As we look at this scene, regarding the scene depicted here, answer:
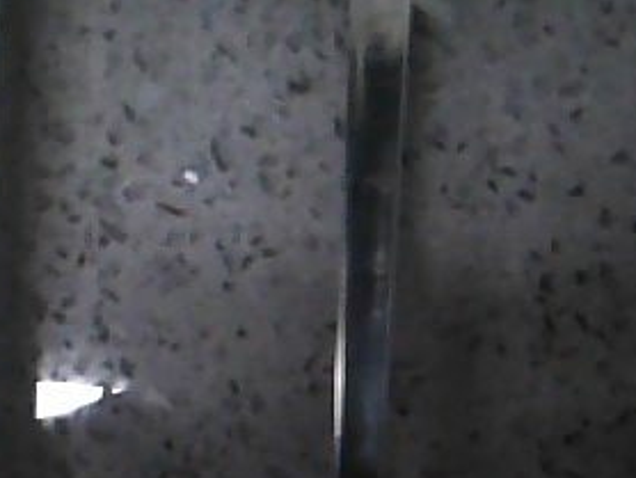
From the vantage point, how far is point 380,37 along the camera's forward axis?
0.476 ft

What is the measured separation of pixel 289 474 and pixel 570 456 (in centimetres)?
3.8

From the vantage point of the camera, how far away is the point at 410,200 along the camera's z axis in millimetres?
147

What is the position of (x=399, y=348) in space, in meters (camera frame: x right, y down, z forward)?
(0.011, 0.014, 0.148)

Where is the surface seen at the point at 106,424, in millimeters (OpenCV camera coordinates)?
(-28, 25, 148)

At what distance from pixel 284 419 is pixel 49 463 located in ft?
0.104

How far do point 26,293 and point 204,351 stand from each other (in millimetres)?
24

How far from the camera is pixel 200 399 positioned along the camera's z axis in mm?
148

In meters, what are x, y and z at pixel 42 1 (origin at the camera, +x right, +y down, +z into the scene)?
(-0.035, -0.030, 0.146)

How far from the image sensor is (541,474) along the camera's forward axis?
5.84 inches

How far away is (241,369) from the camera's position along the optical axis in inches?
5.83

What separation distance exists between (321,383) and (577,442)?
0.035 metres

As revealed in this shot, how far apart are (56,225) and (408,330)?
48 millimetres

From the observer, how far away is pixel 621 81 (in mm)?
146

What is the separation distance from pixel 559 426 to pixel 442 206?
33 millimetres

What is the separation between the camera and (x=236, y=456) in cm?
14.8

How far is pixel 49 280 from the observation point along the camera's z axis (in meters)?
0.147

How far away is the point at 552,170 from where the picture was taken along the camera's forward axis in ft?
0.482
